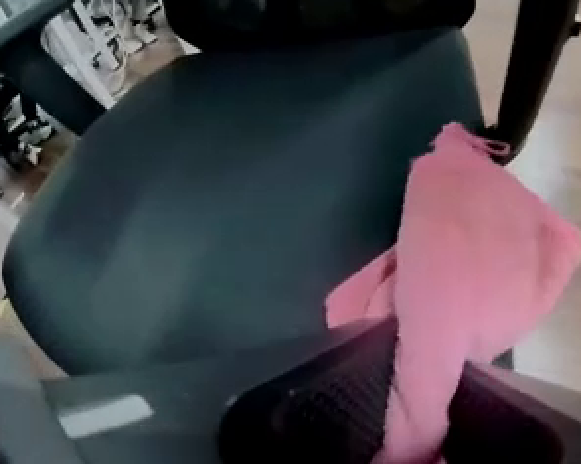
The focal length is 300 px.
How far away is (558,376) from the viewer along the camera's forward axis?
0.399 meters

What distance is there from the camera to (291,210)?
183mm

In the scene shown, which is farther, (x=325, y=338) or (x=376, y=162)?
(x=376, y=162)

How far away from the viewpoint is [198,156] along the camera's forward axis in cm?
26.1

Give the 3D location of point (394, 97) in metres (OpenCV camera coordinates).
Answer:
(0.072, -0.102, 0.201)

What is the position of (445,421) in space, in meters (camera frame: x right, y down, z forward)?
(0.048, 0.072, 0.092)

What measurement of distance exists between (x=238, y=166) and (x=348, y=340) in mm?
171

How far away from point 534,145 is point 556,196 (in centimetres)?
19.4

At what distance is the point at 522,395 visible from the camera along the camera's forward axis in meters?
0.058

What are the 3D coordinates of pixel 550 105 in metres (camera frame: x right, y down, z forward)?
(0.809, -0.406, 0.645)

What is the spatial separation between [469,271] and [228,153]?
0.205 metres

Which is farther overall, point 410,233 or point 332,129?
point 332,129

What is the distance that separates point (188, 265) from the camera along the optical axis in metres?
0.197

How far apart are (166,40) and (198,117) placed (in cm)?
245.6

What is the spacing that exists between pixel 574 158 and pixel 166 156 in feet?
2.999

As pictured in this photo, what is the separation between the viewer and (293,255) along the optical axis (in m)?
0.166

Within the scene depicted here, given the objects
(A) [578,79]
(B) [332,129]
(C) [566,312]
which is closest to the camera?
(B) [332,129]

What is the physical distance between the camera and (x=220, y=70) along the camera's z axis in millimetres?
369

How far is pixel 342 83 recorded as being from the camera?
24.1 centimetres

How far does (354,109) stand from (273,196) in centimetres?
9.0

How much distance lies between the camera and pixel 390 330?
3.99 inches

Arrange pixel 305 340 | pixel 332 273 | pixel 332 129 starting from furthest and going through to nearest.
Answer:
pixel 332 129 > pixel 332 273 > pixel 305 340
